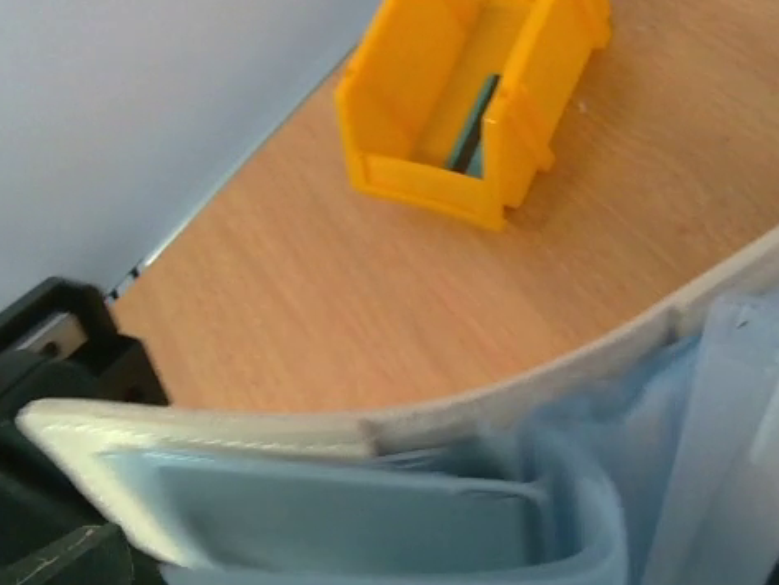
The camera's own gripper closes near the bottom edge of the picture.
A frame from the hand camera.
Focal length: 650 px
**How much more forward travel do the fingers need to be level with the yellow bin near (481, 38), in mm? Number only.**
430

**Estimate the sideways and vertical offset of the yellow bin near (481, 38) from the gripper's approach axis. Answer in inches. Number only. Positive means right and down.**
1.5, -2.3

